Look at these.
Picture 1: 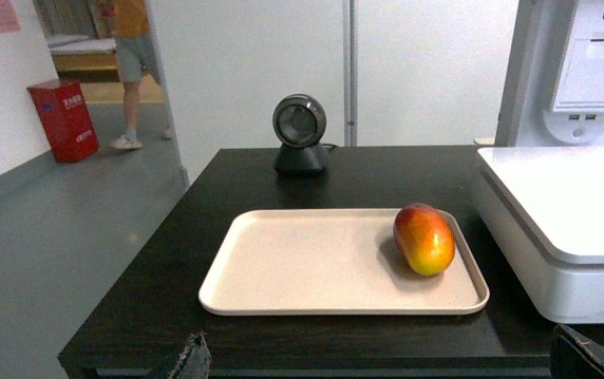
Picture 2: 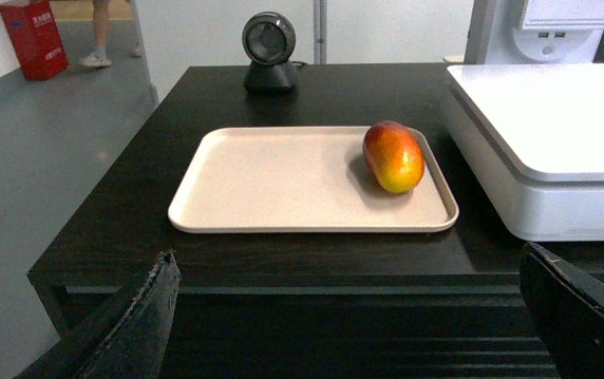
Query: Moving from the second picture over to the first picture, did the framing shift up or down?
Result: up
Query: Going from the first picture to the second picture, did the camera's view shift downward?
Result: yes
